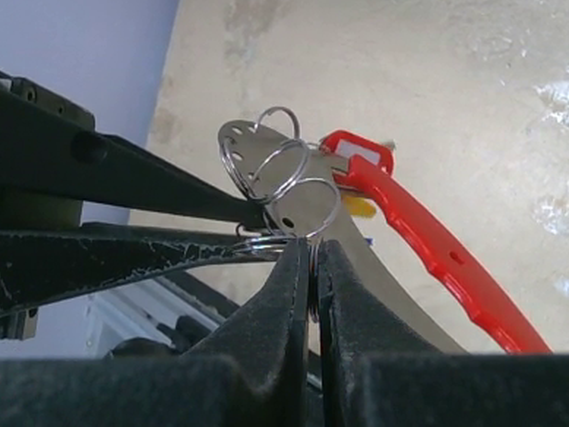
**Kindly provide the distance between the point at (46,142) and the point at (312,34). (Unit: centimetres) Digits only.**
46.5

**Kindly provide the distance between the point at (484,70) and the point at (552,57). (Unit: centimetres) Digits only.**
5.2

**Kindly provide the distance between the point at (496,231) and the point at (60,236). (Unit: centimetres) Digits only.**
35.0

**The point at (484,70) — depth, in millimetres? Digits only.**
431

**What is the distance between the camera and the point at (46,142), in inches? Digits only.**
5.2

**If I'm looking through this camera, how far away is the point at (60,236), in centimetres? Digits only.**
13.8

